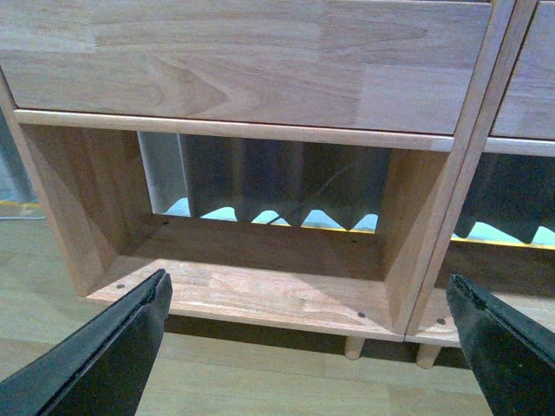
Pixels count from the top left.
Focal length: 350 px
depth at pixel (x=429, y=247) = 47.9 centimetres.
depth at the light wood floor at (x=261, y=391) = 63.2 centimetres.
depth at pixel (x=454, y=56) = 35.1 centimetres.
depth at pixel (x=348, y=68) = 36.7 centimetres.
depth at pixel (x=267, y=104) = 39.8 centimetres.
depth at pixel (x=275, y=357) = 69.6 centimetres.
